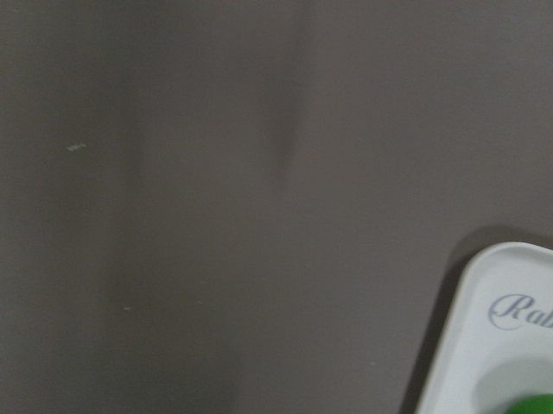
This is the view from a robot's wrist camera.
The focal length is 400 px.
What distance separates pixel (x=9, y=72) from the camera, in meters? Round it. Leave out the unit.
0.28

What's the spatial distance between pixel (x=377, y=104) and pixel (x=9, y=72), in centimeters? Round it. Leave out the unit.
25

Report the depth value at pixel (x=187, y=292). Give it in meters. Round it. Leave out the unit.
0.29

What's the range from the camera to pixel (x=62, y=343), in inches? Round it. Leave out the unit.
12

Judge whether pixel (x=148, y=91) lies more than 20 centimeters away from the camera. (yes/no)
yes

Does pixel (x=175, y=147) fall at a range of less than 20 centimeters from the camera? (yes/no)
no

